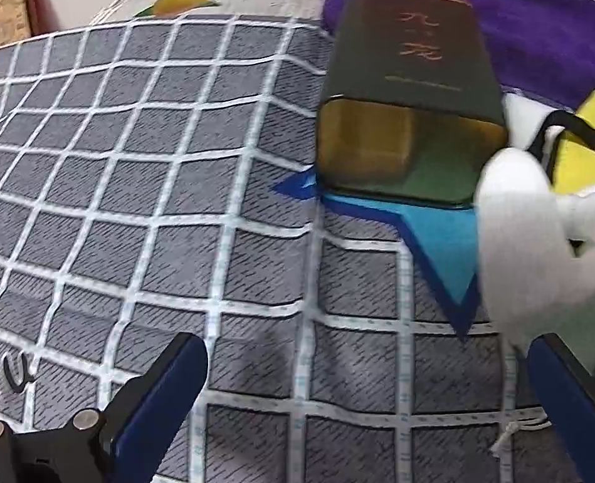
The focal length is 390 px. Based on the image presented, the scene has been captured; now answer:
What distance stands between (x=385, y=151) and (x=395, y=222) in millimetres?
37

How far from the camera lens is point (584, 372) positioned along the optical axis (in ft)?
0.233

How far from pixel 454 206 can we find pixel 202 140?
13.8 cm

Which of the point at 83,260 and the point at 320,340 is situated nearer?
the point at 320,340

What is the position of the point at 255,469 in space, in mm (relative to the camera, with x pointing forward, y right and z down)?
(122, -19, 82)

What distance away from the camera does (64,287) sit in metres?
0.164

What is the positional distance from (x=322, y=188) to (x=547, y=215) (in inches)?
4.22

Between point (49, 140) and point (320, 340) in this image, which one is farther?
point (49, 140)

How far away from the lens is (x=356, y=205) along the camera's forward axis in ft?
0.604

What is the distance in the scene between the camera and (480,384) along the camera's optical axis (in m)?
0.133

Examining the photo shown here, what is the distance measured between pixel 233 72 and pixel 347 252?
140mm

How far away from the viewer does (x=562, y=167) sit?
14.1cm

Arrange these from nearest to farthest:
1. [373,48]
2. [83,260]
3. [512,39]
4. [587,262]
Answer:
[587,262]
[373,48]
[83,260]
[512,39]

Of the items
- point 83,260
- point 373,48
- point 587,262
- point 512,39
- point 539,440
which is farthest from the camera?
point 512,39

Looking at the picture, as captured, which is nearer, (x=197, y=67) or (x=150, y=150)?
(x=150, y=150)

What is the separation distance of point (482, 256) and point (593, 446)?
71mm

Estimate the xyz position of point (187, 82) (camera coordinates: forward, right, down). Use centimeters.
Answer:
(22.8, -7.5, -10.1)

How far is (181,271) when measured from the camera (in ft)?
0.546

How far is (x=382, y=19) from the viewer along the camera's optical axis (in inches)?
6.41

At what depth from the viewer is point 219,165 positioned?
19.1 centimetres

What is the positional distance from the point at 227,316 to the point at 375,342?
0.197ft

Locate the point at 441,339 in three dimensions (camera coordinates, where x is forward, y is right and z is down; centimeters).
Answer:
(14.5, 5.7, 4.0)

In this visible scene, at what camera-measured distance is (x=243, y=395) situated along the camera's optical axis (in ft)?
0.443
